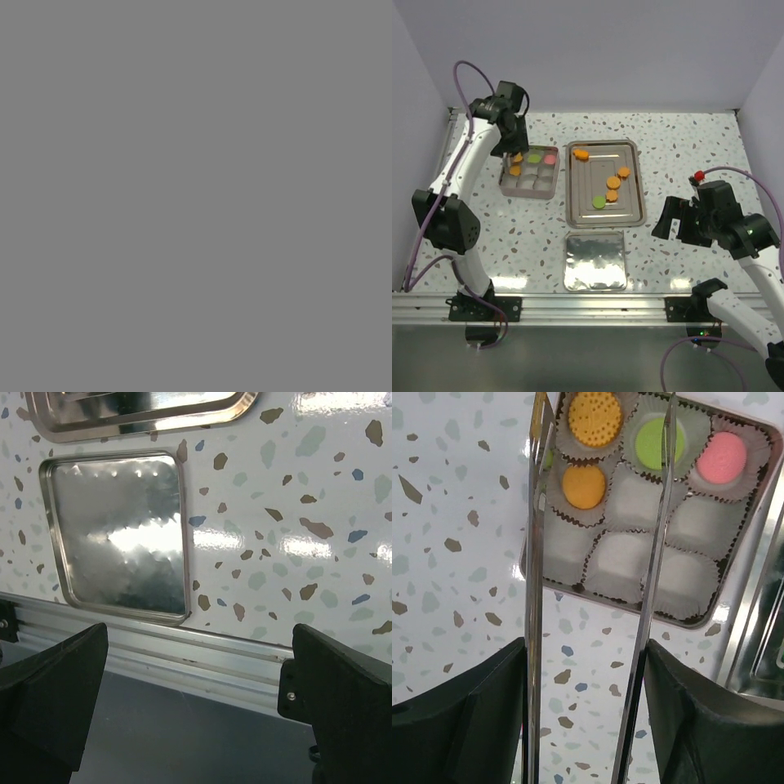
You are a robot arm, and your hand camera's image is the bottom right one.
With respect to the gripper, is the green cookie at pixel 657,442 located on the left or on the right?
right
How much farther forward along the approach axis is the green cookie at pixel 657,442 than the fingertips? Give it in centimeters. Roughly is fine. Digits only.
21
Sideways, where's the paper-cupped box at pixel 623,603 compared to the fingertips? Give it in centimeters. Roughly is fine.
right: 3
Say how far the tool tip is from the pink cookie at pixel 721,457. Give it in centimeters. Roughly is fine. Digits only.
23
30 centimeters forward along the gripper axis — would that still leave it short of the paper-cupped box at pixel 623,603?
No
